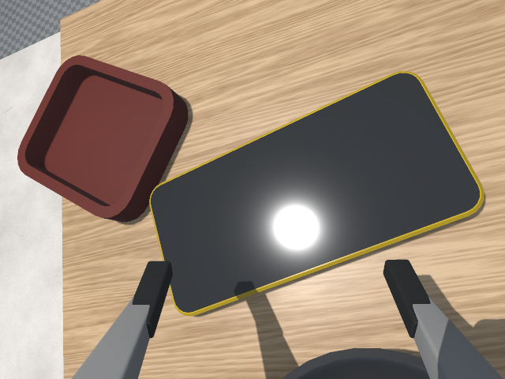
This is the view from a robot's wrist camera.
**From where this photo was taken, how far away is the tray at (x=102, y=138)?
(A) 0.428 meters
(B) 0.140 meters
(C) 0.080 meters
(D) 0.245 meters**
(D)

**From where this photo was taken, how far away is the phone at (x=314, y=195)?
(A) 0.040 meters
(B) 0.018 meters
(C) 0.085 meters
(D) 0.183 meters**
(D)

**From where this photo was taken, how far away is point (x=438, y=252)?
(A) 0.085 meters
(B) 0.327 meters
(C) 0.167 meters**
(C)

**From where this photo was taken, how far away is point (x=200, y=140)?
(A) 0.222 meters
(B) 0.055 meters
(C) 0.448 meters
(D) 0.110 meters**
(A)

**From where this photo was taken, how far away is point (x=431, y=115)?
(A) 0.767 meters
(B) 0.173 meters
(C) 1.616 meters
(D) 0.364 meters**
(B)

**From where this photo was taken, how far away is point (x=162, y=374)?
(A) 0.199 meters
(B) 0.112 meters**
(A)

